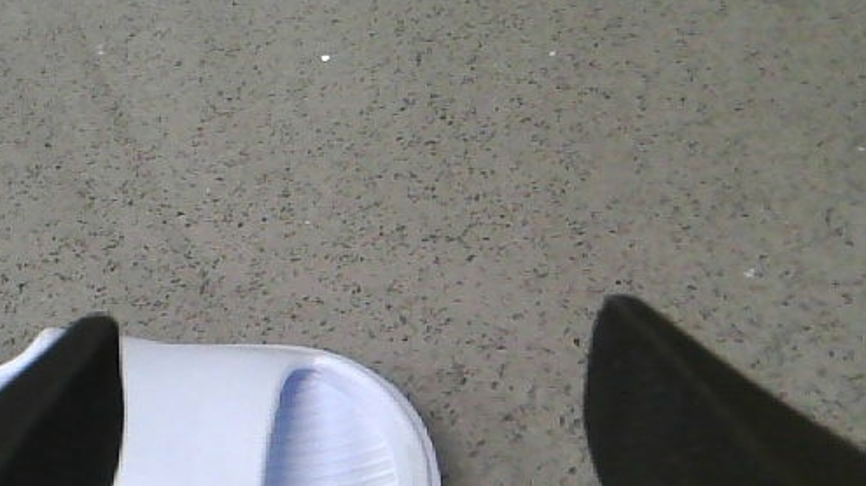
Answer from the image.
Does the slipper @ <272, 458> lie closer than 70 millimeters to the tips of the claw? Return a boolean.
false
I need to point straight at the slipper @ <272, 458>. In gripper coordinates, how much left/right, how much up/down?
left 25 millimeters; down 110 millimeters
